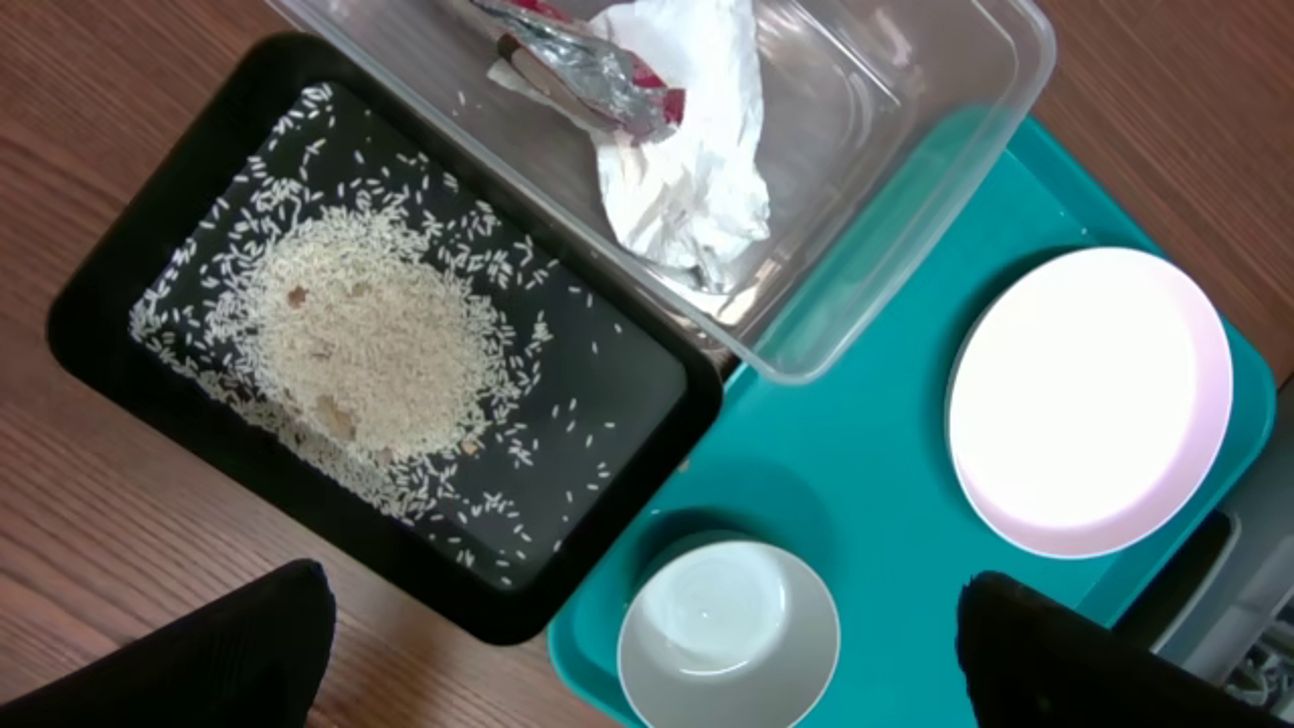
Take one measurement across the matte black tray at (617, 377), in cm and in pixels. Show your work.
True span: about 29.5 cm
Opposite edges: (156, 174), (616, 534)
Span in pixels = sqrt((616 - 156)^2 + (534 - 174)^2) = 584 px
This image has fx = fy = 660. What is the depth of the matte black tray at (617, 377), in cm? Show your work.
Depth = focal length * true span / span in pixels = 660 * 29.5 / 584 = 33.3 cm
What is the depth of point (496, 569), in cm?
37.1
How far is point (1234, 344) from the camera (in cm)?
40.2
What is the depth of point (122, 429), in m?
0.335
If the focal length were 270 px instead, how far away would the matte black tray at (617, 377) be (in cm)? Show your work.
Depth = focal length * true span / span in pixels = 270 * 29.5 / 584 = 13.6 cm
